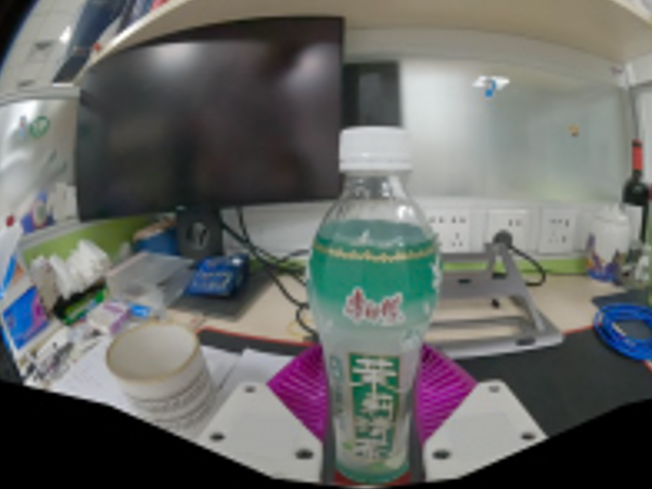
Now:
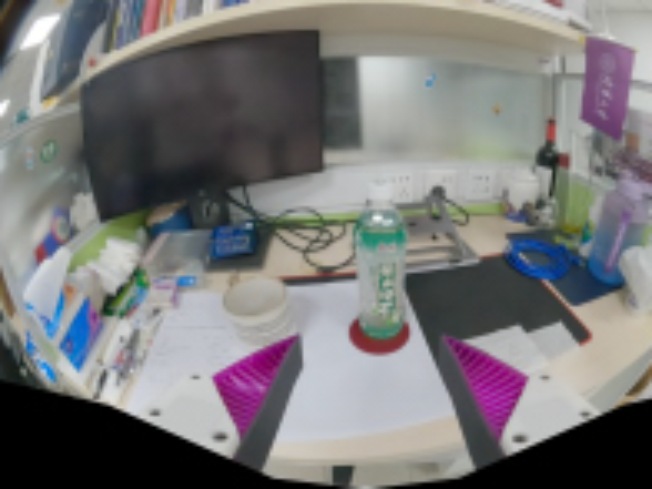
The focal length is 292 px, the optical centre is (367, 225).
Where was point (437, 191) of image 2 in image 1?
[501, 238]
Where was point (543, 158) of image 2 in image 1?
[631, 194]
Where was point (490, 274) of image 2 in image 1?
[577, 358]
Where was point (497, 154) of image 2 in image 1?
[577, 193]
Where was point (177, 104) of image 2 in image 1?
[170, 96]
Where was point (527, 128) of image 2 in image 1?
[608, 158]
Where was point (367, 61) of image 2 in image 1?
[409, 67]
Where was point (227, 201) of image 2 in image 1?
[221, 227]
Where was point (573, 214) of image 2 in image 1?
out of view
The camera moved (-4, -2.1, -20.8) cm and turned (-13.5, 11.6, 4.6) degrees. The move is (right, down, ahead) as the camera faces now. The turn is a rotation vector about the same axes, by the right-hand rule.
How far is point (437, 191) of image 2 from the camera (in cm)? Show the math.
In image 1: (501, 238)
Lens distortion: too large to triangulate
Estimated depth ≈ 71.2 cm
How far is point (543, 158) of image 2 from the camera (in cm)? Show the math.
In image 1: (631, 194)
Lens distortion: too large to triangulate
Estimated depth ≈ 66.7 cm
